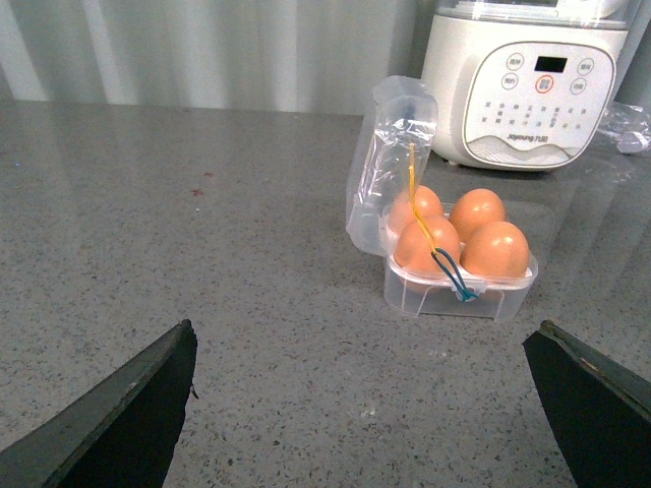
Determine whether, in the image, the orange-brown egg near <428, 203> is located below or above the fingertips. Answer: The orange-brown egg near <428, 203> appears above the fingertips in the image.
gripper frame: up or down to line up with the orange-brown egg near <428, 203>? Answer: It's down in the gripper's frame.
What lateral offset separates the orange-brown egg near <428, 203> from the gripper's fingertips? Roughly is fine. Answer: I'd say 6 cm to the right.
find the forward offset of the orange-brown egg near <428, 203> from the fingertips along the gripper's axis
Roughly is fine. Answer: Around 18 cm forward.
